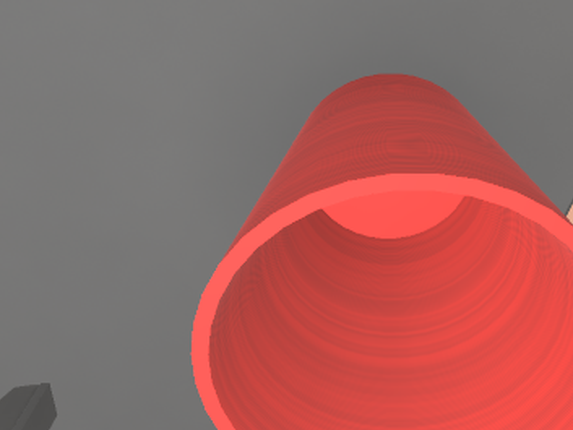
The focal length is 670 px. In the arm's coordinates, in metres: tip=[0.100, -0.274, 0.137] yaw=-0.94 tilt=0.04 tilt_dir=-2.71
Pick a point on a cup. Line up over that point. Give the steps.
Cup: at (406, 313)
Going straight down, the gripper lands at: (360, 177)
Offset right in the picture ≈ 0.012 m
Offset up in the picture ≈ -0.025 m
Picture right, in the arm's axes = (cos(yaw), sin(yaw)) = (cos(-0.94), sin(-0.94)) = (0.590, -0.808)
Picture up, in the arm's axes = (-sin(yaw), cos(yaw)) = (0.808, 0.590)
Move = offset right × picture right + offset up × picture up = 0.012 × (0.590, -0.808) + (-0.025) × (0.808, 0.590) = (-0.013, -0.024) m
Target = tip + move = (0.100, -0.274) + (-0.013, -0.024) = (0.087, -0.298) m
Distance to move = √((-0.013)² + (-0.024)²) = 0.027 m
Already lined up (within 0.02 m)? 0.027 ≥ 0.02, so no
